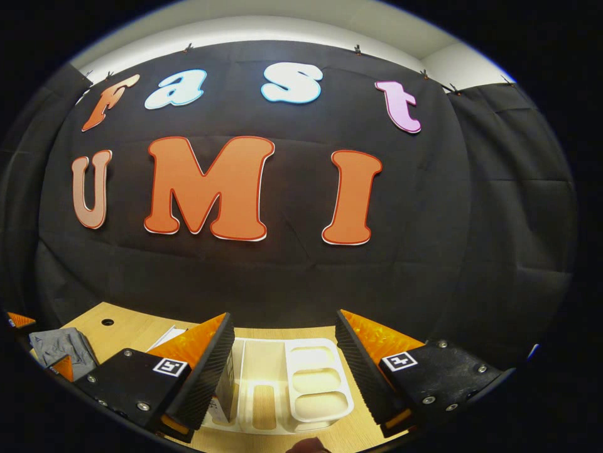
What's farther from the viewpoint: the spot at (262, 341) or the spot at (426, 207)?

The spot at (426, 207).

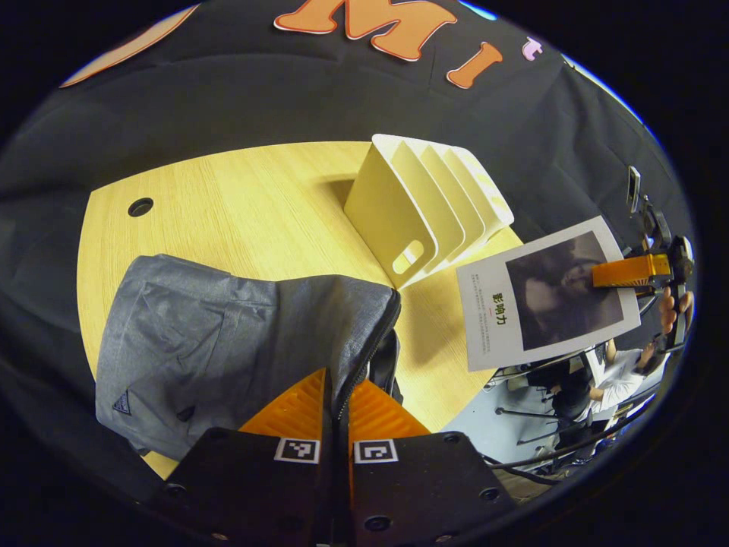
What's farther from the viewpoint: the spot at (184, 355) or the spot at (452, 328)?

The spot at (452, 328).

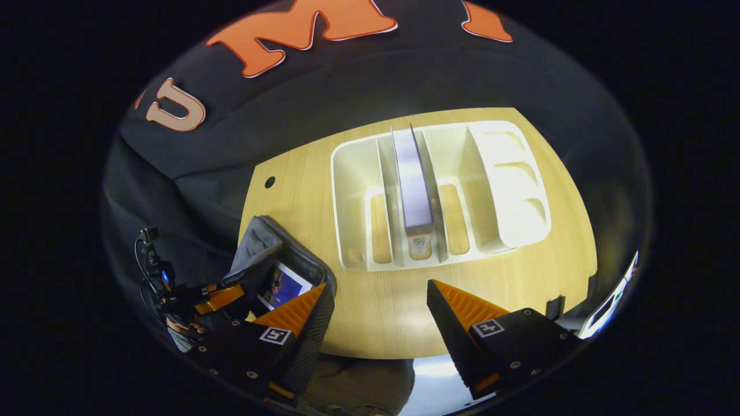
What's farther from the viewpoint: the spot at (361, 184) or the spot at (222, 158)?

The spot at (222, 158).

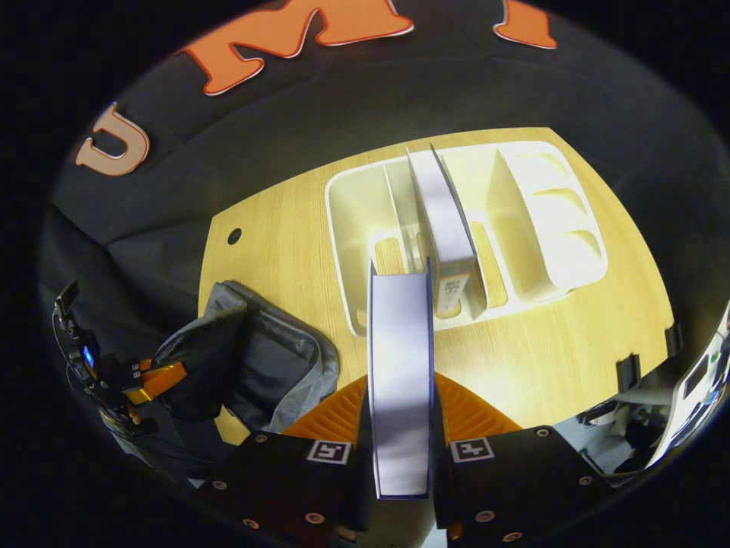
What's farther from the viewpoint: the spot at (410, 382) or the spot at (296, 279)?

The spot at (296, 279).

